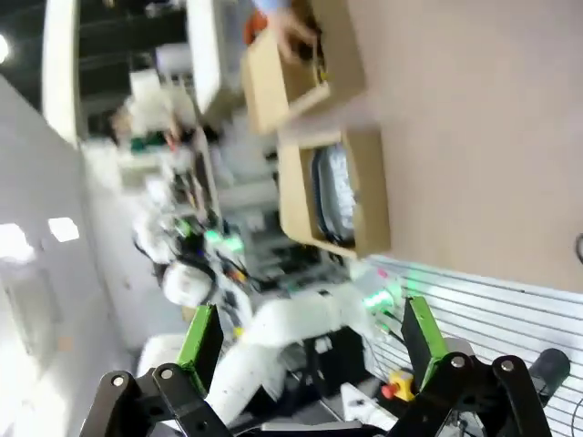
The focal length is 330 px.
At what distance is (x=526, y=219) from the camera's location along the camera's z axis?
1.211ft

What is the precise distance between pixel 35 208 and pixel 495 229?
4013 mm

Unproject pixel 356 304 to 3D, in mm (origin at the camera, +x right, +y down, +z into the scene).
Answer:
(179, 212, 875)

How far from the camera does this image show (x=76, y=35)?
15.583 ft

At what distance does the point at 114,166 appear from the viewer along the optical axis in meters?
5.462

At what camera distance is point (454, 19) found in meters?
0.377

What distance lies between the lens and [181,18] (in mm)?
5591

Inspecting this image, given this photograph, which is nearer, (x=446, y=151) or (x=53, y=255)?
(x=446, y=151)

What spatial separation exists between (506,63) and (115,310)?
21.536 feet

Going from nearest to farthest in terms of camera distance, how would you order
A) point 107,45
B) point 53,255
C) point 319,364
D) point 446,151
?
point 446,151 → point 319,364 → point 53,255 → point 107,45

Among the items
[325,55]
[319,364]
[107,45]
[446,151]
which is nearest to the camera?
[446,151]

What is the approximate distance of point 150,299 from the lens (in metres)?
5.874

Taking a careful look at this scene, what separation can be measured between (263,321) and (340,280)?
208.9 centimetres

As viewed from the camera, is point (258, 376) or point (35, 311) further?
point (35, 311)

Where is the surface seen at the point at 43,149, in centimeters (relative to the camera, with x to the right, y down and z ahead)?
(-326.8, -101.3, 344.6)

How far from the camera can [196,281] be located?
96.2 centimetres

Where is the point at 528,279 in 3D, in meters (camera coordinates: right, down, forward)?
(0.333, 0.074, 0.378)

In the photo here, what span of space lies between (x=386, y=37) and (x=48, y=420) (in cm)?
303.6

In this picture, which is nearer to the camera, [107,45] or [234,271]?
[234,271]

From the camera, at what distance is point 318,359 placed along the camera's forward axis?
2235 millimetres

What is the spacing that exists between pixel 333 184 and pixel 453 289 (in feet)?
1.204

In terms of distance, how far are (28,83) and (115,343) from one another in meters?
4.899

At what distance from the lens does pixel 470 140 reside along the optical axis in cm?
42.6
